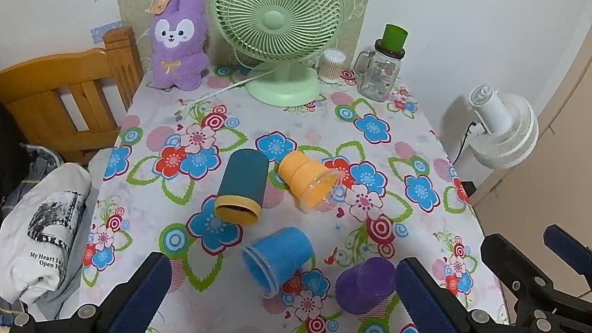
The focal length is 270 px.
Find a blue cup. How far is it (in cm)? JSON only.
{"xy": [279, 258], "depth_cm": 30.7}
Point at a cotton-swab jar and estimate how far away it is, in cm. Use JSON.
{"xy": [331, 65], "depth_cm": 59.7}
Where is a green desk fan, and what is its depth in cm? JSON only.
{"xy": [279, 26], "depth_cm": 37.3}
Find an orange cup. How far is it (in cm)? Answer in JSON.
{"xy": [308, 179], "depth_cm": 37.8}
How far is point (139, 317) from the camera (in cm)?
7.8
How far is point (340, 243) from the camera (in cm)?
39.4
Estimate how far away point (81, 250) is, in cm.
46.1
